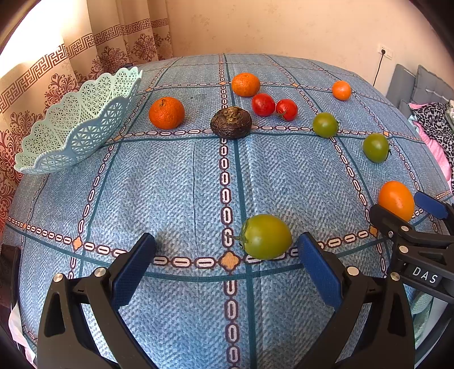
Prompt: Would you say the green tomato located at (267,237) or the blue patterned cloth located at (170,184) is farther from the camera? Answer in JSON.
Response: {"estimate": "blue patterned cloth"}

